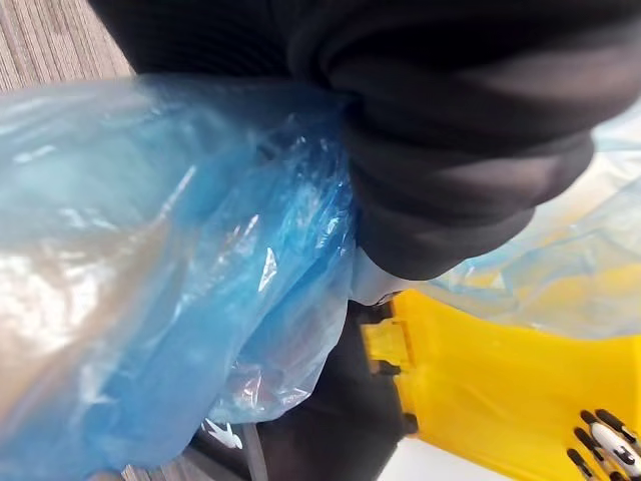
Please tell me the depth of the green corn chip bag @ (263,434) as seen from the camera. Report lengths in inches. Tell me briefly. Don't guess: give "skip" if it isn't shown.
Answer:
skip
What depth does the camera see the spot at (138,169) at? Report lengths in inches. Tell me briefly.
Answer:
The range from the camera to the spot at (138,169) is 3.8 inches.
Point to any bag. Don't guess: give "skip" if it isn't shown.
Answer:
(151,291)
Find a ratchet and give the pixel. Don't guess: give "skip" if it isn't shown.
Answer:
skip
